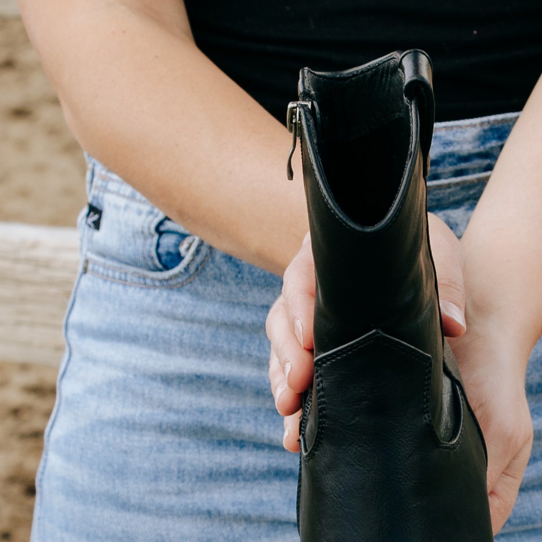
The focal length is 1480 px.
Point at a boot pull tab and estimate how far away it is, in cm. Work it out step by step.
Pixel: (421, 94)
Opposite edges: (414, 50), (426, 177)
Size in the image = sqrt((426 - 414)^2 + (177 - 50)^2) = 128 px
Real size: about 6.0 cm
Distance from the camera = focal length * real size / size in the image = 1480 * 6.0 / 128 = 69.4 cm
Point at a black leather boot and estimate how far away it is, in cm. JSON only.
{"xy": [388, 484], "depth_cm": 71.5}
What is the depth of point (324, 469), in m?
0.726
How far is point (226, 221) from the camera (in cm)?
81.3
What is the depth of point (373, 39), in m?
0.864
